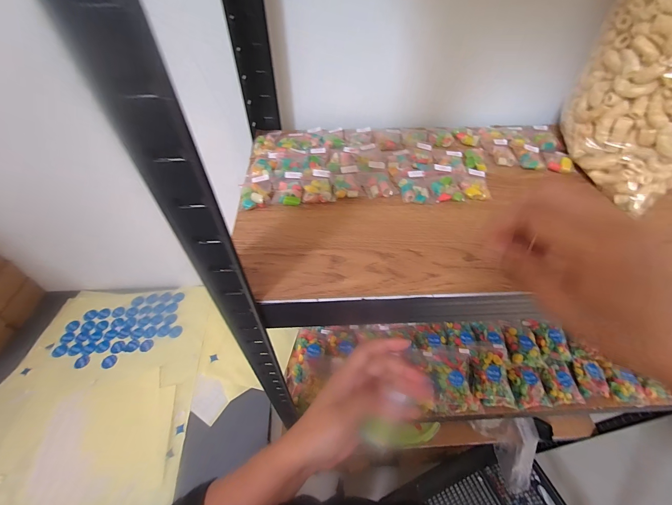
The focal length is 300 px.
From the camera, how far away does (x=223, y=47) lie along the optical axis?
0.324m

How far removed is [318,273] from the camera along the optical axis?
267 millimetres

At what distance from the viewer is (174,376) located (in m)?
0.588

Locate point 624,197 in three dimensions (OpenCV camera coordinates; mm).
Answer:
(309, -59, 319)

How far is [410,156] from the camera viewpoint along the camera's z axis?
14.60 inches

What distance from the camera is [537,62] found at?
434mm

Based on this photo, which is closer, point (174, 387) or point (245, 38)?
point (245, 38)

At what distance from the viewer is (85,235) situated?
0.782 metres

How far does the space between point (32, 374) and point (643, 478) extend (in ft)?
5.748

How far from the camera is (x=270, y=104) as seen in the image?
411 mm

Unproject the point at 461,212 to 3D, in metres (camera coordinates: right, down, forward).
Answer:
(0.134, -0.043, 0.319)

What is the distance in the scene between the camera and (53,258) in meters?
0.716

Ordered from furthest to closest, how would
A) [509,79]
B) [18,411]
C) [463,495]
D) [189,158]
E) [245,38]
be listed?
[463,495]
[18,411]
[509,79]
[245,38]
[189,158]

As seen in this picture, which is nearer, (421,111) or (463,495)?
(421,111)

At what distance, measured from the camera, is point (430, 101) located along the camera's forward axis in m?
0.497

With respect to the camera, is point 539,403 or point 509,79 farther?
point 539,403

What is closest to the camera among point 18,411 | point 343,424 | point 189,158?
point 189,158

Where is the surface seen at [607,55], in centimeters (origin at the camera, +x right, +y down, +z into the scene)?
(28.1, -20.4, 31.0)

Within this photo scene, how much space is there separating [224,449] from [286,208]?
1.504ft

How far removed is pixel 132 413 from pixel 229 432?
181 millimetres

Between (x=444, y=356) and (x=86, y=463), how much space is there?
25.71 inches

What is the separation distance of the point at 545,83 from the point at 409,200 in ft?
1.052

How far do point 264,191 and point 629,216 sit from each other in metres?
0.393
